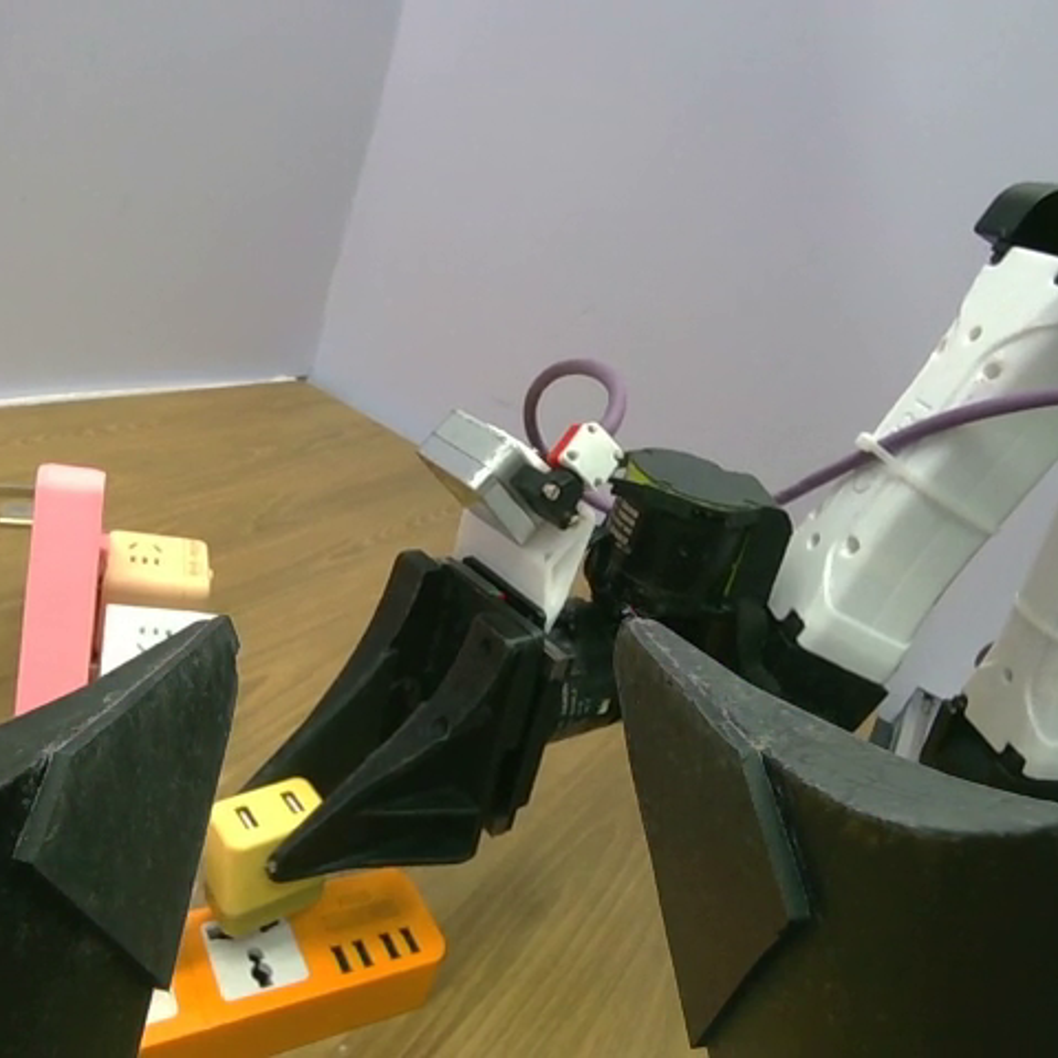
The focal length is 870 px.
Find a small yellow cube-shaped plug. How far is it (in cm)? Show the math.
Position in the image: (250, 825)
Endpoints: (258, 789), (265, 921)
Size in pixels = √((265 − 258)² + (921 − 789)²) = 132 px
Physical size ≈ 5.0 cm
Depth = focal length × physical size / size in pixels = 870 × 5.0 / 132 = 33.0 cm
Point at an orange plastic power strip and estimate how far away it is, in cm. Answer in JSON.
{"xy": [353, 959], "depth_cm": 33.8}
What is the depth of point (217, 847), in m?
0.302
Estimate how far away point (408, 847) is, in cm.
32.2
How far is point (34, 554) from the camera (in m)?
0.397
